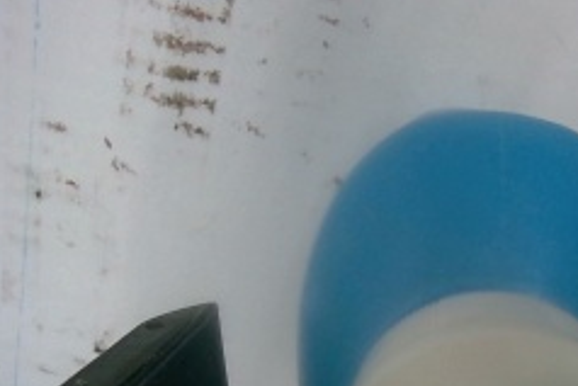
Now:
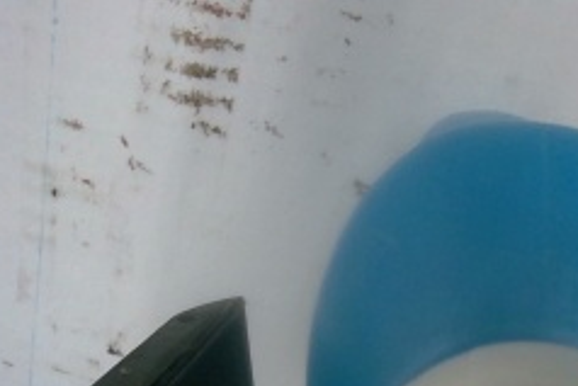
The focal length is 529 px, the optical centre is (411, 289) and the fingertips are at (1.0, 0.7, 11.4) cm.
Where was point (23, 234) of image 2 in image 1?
[7, 236]
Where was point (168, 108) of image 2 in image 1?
[151, 109]
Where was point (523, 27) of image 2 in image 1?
[493, 30]
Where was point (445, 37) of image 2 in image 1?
[419, 39]
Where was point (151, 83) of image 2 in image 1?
[134, 86]
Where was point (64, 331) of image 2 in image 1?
[49, 331]
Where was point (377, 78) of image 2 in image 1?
[355, 79]
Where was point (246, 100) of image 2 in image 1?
[228, 102]
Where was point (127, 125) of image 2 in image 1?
[111, 126]
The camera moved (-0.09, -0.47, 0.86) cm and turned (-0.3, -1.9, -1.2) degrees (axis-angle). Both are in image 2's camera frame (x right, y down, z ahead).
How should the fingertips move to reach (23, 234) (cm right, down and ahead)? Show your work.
In image 1: (7, 236)
Lens distortion: small
Without the rotation = (7, 236) rotated by (0.3, 1.9, 1.2) degrees = (35, 226)
Disparity in x = 35 - 23 = 12 px
Pixels from centre = 35 - 411 = -376 px
Depth = (focal length * move right - pixels from centre * move ahead) / disparity = (529 * (-0.09) - (-376) * 0.86) / 12 = (-47.61 - (-323.36)) / 12 = 275.75 / 12 = 23.0 cm
Right of the camera: about -17.1 cm
Down from the camera: about -2.4 cm
From the fingertips = (right, down, depth) - fingertips = (-17.1, -2.4, 23.0) - (1.0, 0.7, 11.4) = (-18.1, -3.1, 11.6) cm
Would closing now pinch that exact spot? no
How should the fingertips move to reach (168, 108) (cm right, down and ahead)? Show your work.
In image 1: (151, 109)
Lens distortion: small
Without the rotation = (151, 109) rotated by (0.3, 1.9, 1.2) degrees = (176, 104)
Disparity in x = 176 - 168 = 8 px, too small to triangulate
Depth by eye: about 21.5 cm
Right of the camera = (x - centre x) * depth / focal length = (168 - 411) * 21.5 / 529 = -9.9 cm
Down from the camera = (y - centre y) * depth / focal length = (108 - 289) * 21.5 / 529 = -7.4 cm
From the fingertips = (right, down, depth) - fingertips = (-9.9, -7.4, 21.5) - (1.0, 0.7, 11.4) = (-10.9, -8.1, 10.1) cm
Would closing now pinch that exact spot? no
